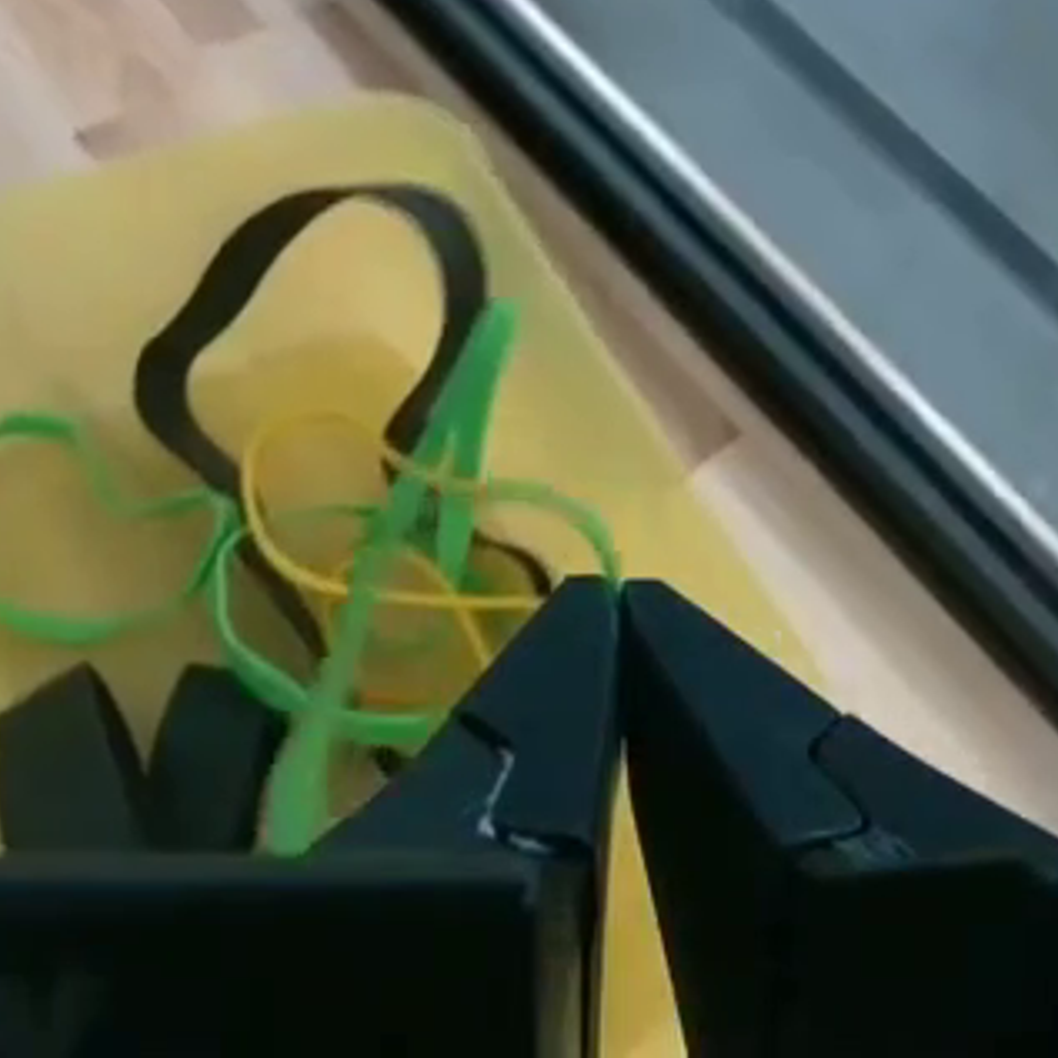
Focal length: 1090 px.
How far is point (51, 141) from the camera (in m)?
0.271
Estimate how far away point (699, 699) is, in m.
0.079
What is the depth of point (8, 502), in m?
0.223
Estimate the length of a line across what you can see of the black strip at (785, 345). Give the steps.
Real size ≈ 2.2 cm
Edge pixels: (745, 384), (810, 321)
Apparent size = √((810 − 745)² + (384 − 321)²) = 91 px
